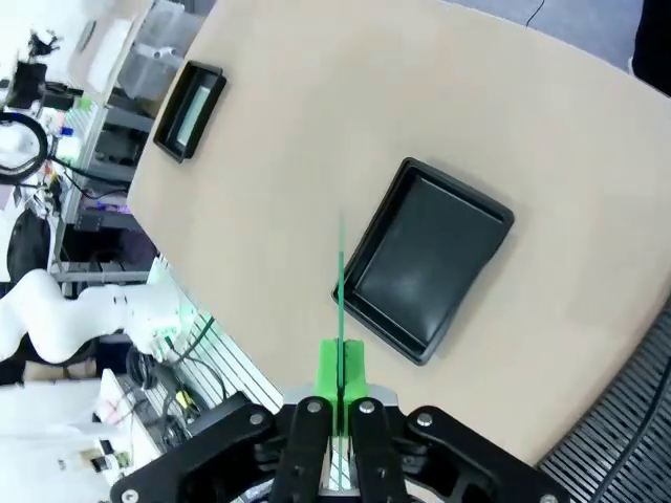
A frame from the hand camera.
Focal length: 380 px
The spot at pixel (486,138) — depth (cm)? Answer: 38.2
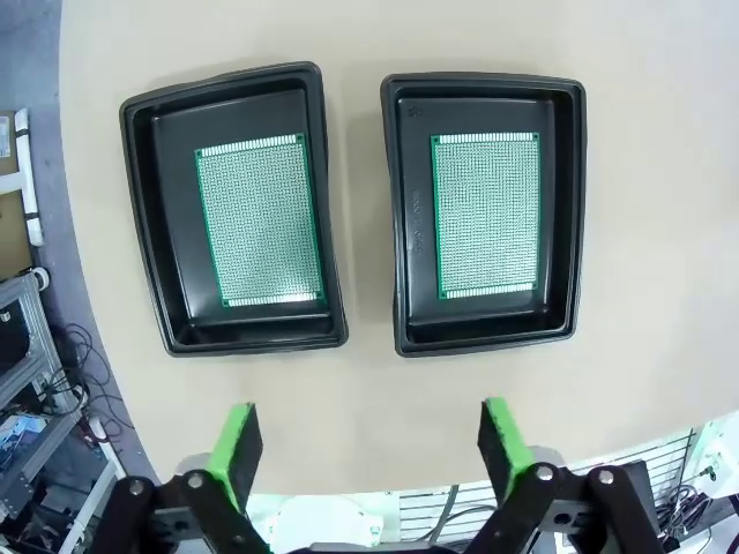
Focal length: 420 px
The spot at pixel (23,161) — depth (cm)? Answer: 103.8
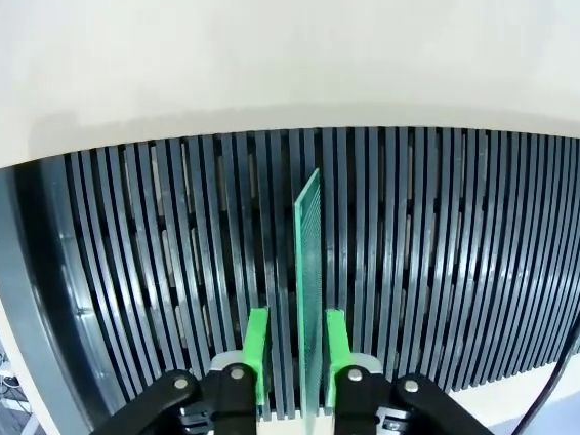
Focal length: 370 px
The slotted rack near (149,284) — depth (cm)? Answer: 18.3
